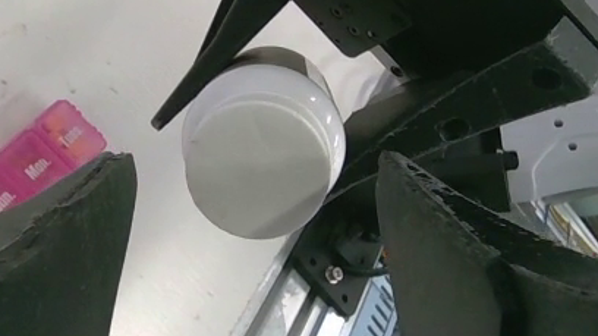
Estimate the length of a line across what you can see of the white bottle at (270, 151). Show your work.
Actual span ≈ 4.8 cm
Edge pixels: (205, 87), (322, 203)
Span in the image = √((322 − 205)² + (203 − 87)²) = 165 px
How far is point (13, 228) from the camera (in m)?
0.09
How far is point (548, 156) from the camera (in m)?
0.37
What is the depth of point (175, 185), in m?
0.39
